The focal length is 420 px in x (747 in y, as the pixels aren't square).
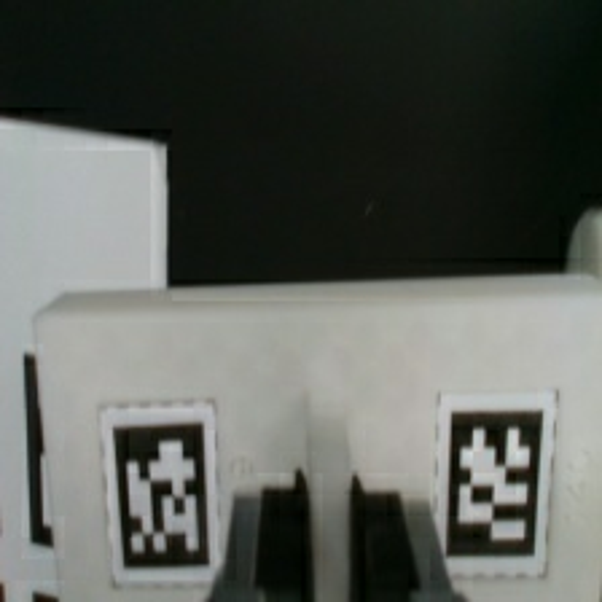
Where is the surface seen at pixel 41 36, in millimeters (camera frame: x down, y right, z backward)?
(-54, -97, -157)

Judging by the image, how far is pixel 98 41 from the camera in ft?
0.51

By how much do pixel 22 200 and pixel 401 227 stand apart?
0.15 meters

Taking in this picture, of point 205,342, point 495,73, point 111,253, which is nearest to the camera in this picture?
point 205,342

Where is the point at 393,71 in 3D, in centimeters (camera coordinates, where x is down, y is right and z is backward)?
(-4.3, 3.0, -14.6)

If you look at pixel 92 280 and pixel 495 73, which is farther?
pixel 92 280

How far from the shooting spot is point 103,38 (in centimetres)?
15.5

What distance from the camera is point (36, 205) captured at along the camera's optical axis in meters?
0.17

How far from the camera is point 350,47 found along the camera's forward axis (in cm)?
14.6

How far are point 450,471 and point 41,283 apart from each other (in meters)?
0.16

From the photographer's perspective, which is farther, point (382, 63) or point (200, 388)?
point (382, 63)

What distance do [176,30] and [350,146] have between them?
66mm

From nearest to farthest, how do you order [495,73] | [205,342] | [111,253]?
[205,342] → [495,73] → [111,253]

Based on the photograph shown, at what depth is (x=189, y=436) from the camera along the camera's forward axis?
0.373ft

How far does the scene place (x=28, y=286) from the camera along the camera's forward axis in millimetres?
170

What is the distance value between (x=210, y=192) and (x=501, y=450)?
10.8 cm

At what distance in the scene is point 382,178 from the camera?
0.15 m

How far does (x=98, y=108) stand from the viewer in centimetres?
15.8

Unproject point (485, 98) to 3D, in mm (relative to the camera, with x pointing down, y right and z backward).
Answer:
(-38, 61, -144)

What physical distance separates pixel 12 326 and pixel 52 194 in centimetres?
3.7

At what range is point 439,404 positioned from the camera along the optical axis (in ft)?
0.36

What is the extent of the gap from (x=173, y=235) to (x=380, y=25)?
87 millimetres

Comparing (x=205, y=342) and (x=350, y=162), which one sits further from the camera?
(x=350, y=162)
